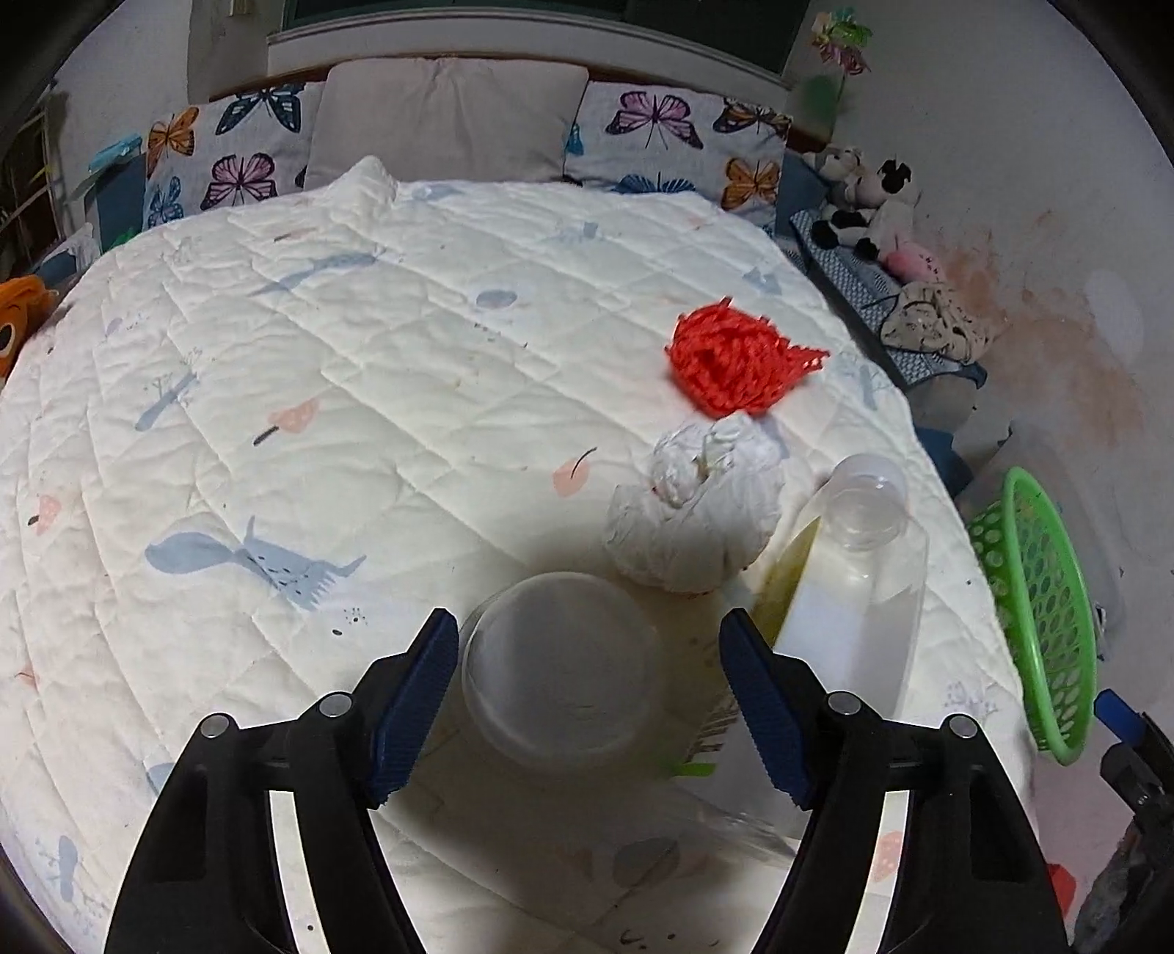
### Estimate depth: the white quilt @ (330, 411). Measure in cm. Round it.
17

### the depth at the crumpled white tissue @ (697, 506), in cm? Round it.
13

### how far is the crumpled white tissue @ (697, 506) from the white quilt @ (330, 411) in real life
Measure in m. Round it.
0.15

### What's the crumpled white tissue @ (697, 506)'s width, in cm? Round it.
6

